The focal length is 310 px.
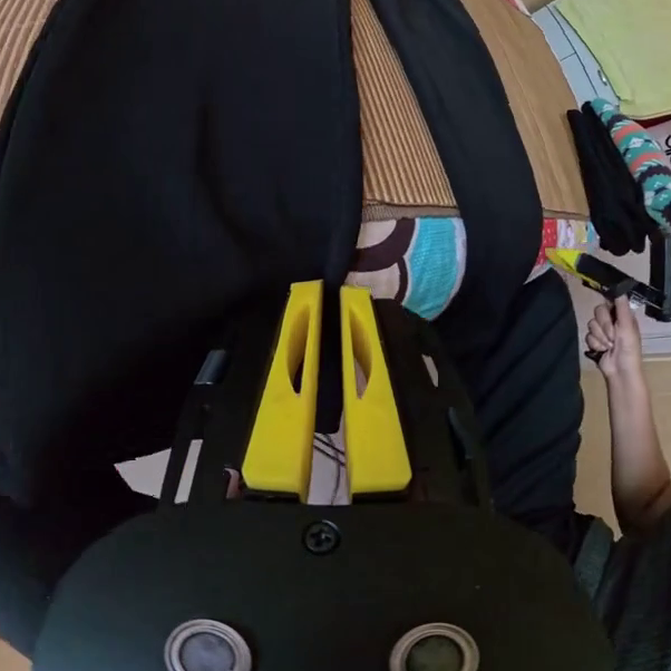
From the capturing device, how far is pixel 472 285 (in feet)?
1.084

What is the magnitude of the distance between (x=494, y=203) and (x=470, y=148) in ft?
0.214

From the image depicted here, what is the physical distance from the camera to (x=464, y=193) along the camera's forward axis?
11.19 inches

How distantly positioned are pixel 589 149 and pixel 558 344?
0.655m

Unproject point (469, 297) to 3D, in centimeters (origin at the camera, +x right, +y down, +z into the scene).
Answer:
(15.4, -4.1, 33.9)

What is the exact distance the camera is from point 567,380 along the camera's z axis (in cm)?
44.0

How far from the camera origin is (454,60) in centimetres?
26.3

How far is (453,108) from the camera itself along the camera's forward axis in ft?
0.880

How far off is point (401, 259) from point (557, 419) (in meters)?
0.391

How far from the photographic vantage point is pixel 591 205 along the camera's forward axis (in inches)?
25.47

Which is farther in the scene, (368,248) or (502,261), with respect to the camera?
(502,261)

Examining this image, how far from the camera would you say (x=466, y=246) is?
305 millimetres

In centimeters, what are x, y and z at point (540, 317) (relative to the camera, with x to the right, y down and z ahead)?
(36.1, -2.3, 48.9)

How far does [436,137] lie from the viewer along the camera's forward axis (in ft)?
0.893

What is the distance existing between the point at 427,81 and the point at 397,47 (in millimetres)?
56
